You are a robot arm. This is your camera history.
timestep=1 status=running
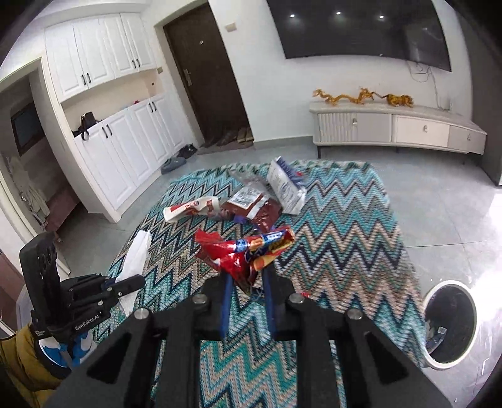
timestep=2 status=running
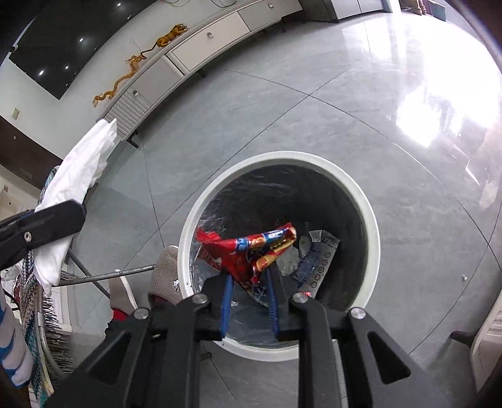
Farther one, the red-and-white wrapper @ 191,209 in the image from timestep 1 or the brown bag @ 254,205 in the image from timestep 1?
The red-and-white wrapper.
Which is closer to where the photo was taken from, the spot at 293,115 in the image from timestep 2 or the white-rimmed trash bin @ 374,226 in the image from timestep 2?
The white-rimmed trash bin @ 374,226 in the image from timestep 2.
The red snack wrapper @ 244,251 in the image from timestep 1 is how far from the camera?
0.10 m.
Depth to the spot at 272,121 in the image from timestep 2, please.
0.64 m.
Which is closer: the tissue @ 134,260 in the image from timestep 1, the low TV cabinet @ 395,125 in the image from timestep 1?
The tissue.
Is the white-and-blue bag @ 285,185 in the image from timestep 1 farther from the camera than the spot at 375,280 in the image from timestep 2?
Yes.
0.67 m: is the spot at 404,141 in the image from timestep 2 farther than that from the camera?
No.
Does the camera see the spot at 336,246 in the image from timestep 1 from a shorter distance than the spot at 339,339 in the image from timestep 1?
No.
